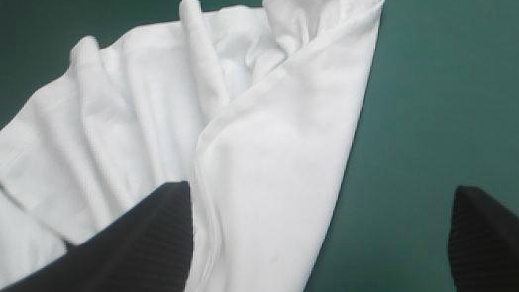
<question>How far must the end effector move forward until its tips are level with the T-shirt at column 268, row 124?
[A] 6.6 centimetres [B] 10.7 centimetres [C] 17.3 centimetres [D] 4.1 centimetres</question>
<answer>C</answer>
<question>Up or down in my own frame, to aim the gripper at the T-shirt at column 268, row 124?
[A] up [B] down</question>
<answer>B</answer>
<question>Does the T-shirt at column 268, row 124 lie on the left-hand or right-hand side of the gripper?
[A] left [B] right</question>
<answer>A</answer>
